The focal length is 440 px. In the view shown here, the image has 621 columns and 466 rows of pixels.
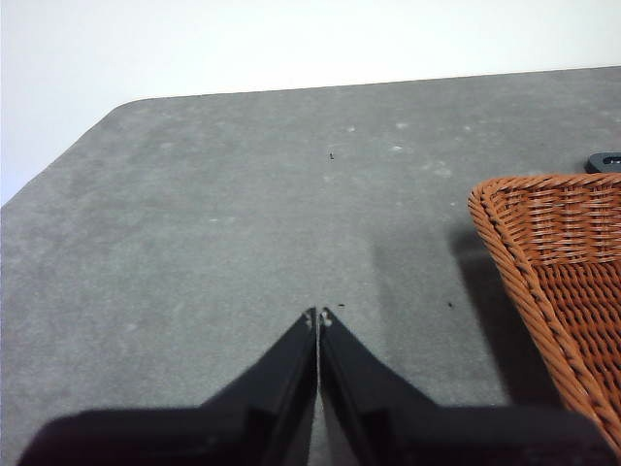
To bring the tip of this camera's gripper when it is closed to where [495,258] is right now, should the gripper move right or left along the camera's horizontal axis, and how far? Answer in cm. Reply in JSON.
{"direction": "right", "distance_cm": 9.9}

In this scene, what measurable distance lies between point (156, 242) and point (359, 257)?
178 mm

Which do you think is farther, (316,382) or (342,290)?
(342,290)

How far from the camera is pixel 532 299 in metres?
0.219

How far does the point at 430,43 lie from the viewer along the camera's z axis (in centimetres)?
70.2

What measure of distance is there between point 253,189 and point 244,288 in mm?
153

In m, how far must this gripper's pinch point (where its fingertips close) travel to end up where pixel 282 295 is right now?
0.188

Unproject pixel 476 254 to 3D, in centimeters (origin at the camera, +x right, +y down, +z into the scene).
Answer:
(12.3, 1.6, 34.2)

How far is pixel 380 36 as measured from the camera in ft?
2.279

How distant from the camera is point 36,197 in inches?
18.63

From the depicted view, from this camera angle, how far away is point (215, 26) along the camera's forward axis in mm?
683

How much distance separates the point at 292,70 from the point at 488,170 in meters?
0.399

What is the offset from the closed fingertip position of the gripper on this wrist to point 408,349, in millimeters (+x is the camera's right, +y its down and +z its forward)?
(55, 44, 137)

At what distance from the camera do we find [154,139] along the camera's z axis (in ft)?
1.952

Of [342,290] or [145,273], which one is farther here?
[145,273]

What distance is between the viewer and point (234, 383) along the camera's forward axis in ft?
0.287

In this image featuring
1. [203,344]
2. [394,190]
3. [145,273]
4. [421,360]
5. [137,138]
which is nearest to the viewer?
[421,360]

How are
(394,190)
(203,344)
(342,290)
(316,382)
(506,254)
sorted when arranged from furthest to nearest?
1. (394,190)
2. (342,290)
3. (203,344)
4. (506,254)
5. (316,382)

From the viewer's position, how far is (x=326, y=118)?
0.614 metres

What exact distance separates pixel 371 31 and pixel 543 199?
19.48 inches

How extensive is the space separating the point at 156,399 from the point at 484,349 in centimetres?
19.5

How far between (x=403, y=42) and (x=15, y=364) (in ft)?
2.159

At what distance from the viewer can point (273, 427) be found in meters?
0.070

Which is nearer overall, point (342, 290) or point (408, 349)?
point (408, 349)

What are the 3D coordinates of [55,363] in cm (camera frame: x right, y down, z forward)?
(-16.6, 8.2, 28.0)

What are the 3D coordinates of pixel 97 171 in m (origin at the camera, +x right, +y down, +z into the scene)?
(-0.258, -0.073, 0.518)

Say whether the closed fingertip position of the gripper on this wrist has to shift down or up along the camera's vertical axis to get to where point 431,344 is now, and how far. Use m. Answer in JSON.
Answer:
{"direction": "down", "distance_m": 0.041}
